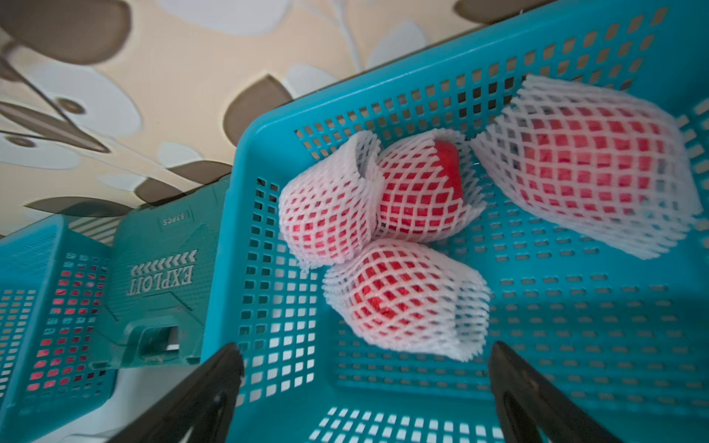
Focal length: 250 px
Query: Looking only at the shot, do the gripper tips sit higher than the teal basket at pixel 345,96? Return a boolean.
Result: False.
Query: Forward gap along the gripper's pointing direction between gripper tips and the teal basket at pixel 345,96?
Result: Still 143 millimeters.
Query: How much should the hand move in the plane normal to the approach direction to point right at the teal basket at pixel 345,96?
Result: Move the gripper 13 millimeters left and 80 millimeters up.
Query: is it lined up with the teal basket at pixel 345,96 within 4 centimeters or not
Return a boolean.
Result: False
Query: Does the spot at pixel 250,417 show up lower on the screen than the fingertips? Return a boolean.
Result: True.
